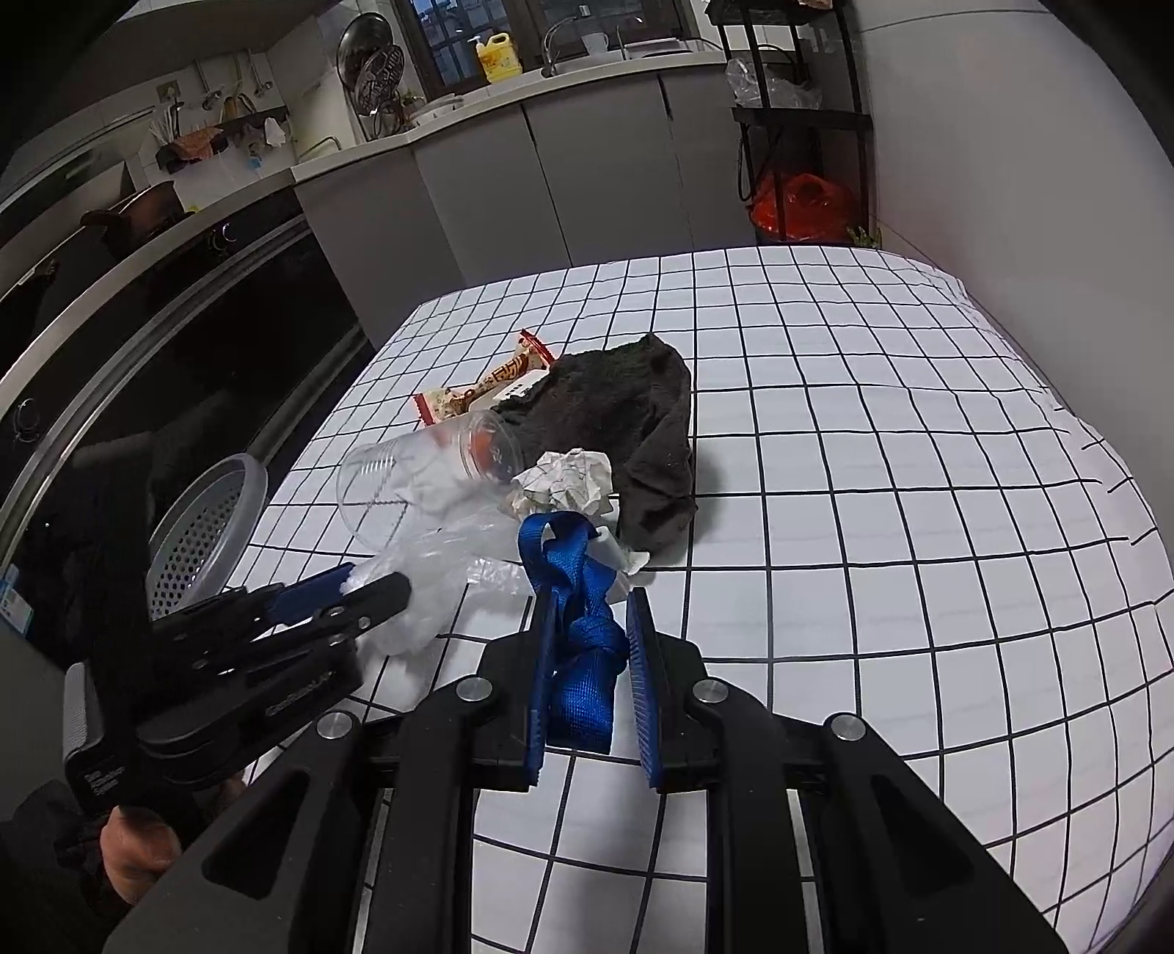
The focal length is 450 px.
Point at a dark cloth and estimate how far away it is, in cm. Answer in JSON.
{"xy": [621, 402], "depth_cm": 23.7}
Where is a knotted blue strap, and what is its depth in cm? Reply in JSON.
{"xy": [588, 641], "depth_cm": 11.3}
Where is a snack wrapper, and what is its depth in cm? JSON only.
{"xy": [442, 402], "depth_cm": 32.2}
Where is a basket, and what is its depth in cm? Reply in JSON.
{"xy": [213, 514], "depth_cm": 45.3}
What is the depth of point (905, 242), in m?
0.530
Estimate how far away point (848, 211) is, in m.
0.629
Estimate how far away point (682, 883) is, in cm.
12.1
